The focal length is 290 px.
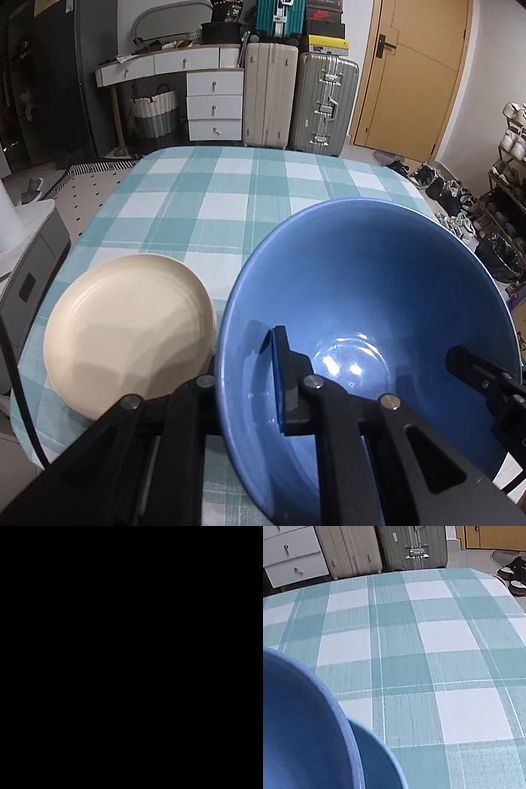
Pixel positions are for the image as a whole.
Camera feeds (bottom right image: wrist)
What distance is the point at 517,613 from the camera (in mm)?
466

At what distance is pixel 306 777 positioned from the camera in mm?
136

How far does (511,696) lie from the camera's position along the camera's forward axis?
1.073 feet

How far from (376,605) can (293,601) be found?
0.629 ft

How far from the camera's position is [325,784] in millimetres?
124

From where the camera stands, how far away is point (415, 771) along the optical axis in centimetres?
26.2

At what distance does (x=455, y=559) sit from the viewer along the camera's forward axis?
1.875 m

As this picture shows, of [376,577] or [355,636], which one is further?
[376,577]

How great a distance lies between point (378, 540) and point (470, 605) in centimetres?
120.2

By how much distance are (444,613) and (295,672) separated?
379mm

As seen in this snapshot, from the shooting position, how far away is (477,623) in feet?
1.462

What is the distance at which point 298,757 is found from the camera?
0.142m

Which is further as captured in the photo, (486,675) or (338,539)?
(338,539)

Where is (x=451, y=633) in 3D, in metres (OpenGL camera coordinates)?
(0.085, 0.038, -0.430)

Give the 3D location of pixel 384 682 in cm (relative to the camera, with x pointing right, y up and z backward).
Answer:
(-1.2, -3.1, -36.0)

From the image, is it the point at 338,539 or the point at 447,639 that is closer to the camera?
the point at 447,639

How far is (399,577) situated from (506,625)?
0.832 feet
